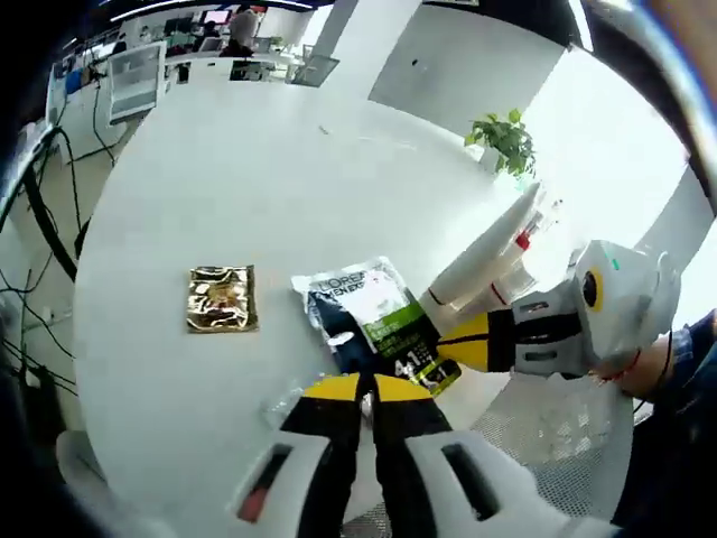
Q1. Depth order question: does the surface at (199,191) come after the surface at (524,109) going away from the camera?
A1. No

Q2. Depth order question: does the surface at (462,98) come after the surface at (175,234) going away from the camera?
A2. Yes

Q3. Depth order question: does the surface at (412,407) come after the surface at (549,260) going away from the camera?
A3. No

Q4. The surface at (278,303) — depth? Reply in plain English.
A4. That's 20.1 cm.

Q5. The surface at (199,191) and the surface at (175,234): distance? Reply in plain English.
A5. Looks like 8.0 cm.

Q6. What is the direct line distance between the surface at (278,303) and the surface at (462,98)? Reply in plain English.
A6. 313.8 cm or so.

